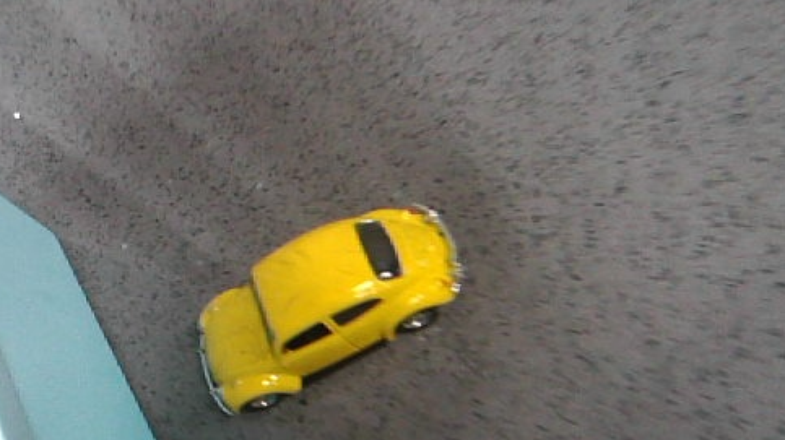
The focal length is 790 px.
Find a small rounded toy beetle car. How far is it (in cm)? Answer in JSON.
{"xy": [361, 280], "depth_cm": 28.0}
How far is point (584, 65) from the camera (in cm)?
31.1
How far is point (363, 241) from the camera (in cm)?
28.6
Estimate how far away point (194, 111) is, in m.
0.385
